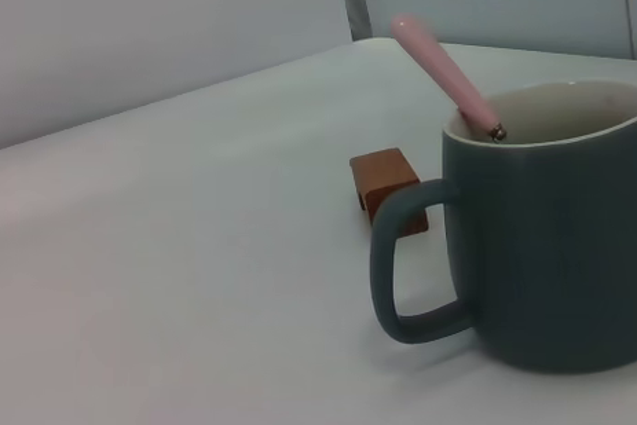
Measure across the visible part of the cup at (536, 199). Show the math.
Real size ≈ 11.0 cm
Edges: (502, 360), (561, 83)
Size in the image = √((561 − 502)² + (360 − 83)²) = 283 px
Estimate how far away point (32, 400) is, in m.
0.343
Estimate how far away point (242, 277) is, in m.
0.423
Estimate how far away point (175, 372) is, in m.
0.346
